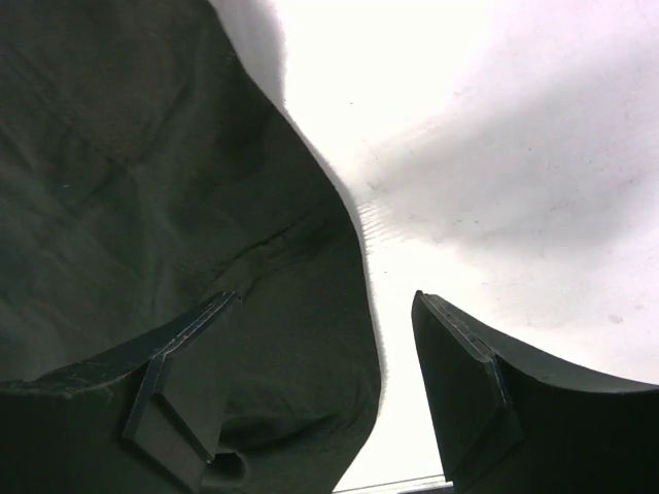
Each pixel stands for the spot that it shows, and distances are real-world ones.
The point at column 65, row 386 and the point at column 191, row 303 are 14.7 centimetres apart.
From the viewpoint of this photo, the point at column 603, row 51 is 13.0 centimetres away.
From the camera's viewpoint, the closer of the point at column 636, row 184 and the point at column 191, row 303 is the point at column 636, row 184.
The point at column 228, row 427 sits 22.3 centimetres from the camera.
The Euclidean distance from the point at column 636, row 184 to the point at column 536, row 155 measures 3.7 centimetres.
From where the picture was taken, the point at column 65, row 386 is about 6.2 centimetres away.
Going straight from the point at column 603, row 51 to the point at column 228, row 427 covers 23.7 centimetres.
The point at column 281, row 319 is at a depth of 20.1 centimetres.
